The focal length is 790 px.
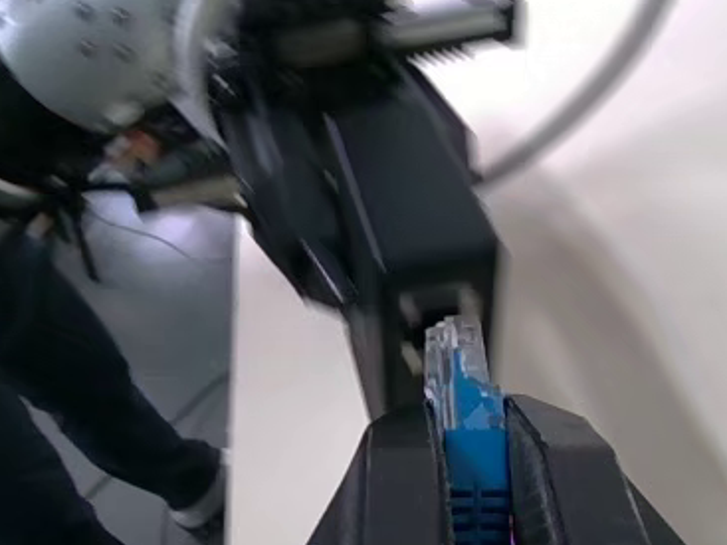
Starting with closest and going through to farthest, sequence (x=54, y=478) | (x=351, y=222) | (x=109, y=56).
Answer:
(x=351, y=222) < (x=109, y=56) < (x=54, y=478)

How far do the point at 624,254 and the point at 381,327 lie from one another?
150 mm

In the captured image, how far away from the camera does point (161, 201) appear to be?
0.199 metres

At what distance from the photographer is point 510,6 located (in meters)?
0.194

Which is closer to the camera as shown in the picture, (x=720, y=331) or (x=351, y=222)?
(x=351, y=222)

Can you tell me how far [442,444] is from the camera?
0.084 metres

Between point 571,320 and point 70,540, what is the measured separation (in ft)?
2.534

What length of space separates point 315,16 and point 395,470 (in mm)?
130

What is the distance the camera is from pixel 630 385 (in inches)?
8.34

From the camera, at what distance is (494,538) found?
7.9 cm

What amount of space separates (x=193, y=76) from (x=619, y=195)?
0.151 m

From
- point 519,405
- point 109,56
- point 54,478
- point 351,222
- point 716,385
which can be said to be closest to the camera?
point 519,405

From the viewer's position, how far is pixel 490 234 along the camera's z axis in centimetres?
12.2

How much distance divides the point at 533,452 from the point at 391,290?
0.047 m

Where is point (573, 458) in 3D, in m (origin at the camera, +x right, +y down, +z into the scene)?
(0.020, 0.018, 0.074)

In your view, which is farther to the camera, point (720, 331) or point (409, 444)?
point (720, 331)

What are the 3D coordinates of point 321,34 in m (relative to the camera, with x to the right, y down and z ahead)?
(-0.009, -0.052, 0.178)

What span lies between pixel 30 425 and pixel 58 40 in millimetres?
673

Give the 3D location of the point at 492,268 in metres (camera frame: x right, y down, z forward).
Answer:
(0.020, 0.000, 0.121)

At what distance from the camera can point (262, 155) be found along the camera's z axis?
0.155 m

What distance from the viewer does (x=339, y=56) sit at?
0.180 metres

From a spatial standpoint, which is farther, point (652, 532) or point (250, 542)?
point (250, 542)

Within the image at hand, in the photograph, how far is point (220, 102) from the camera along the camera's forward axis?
179mm
